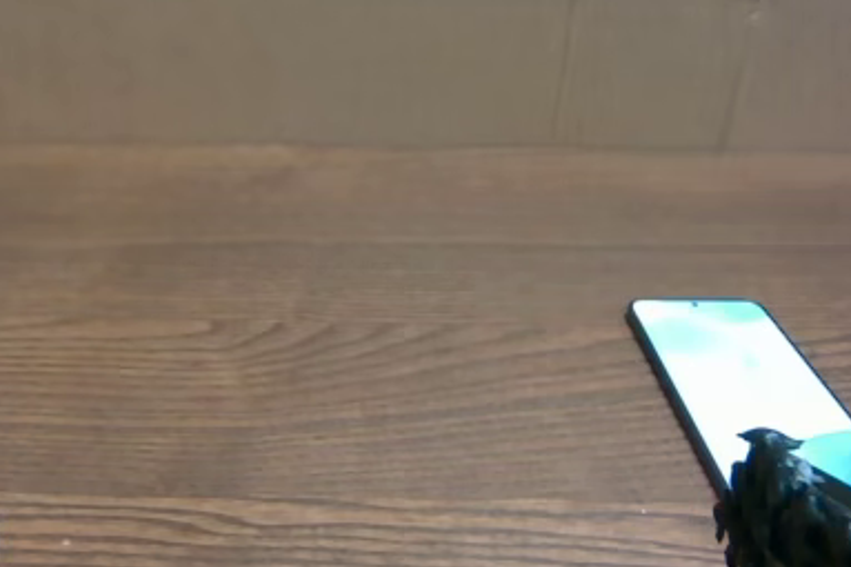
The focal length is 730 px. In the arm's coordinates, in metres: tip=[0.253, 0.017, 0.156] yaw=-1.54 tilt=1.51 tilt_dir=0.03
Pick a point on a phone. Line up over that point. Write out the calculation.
Phone: pixel (745, 388)
Spot straight below the gripper: below the image
Gap right in the image: about 0.200 m
Gap up in the image: about 0.199 m
Image right, in the arm's axes = (cos(yaw), sin(yaw)) = (cos(-1.54), sin(-1.54)) = (0.031, -1.000)
Image up, in the arm's axes = (-sin(yaw), cos(yaw)) = (1.000, 0.031)
Move = gap right * image right + gap up * image up = 0.200 * (0.031, -1.000) + 0.199 * (1.000, 0.031) = (0.205, -0.194) m
Target = tip + move = (0.253, 0.017) + (0.205, -0.194) = (0.458, -0.177) m
Distance to move = sqrt(0.205^2 + (-0.194)^2) = 0.282 m
Lined up before moving (within 0.02 m)? 0.282 >= 0.02, so no
